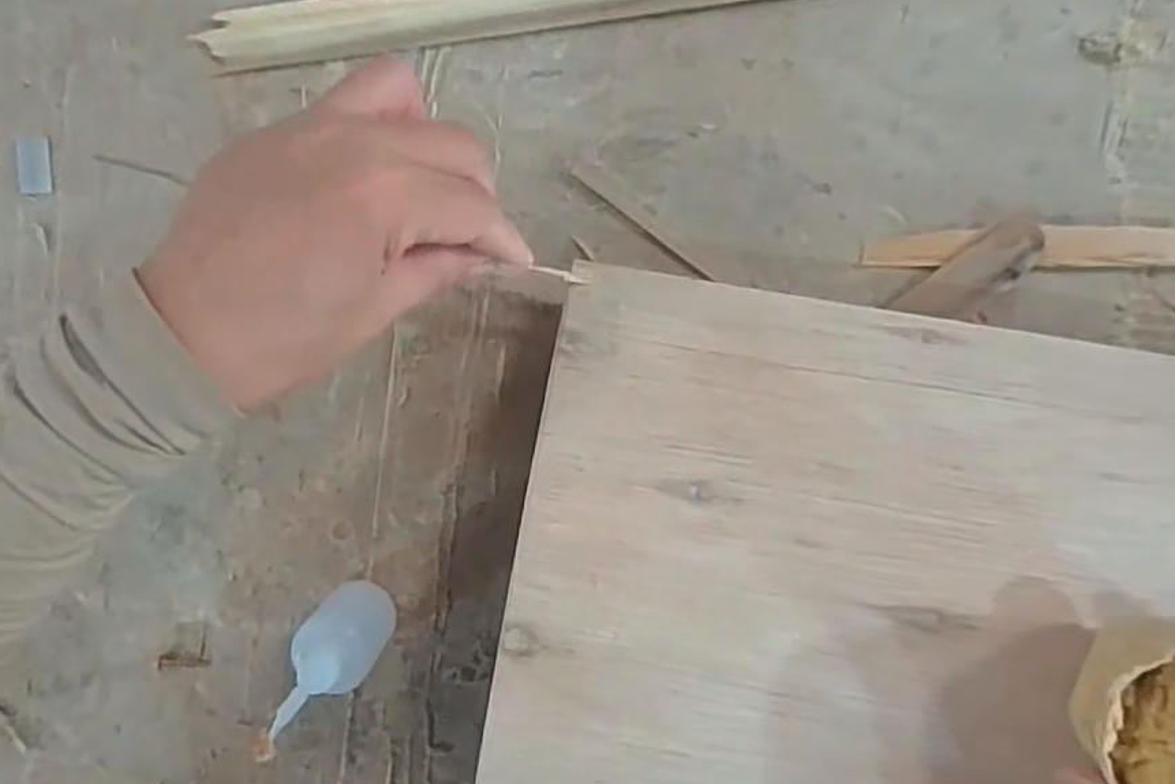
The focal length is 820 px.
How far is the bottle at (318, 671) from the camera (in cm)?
32.6
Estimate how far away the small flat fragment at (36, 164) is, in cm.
36.1
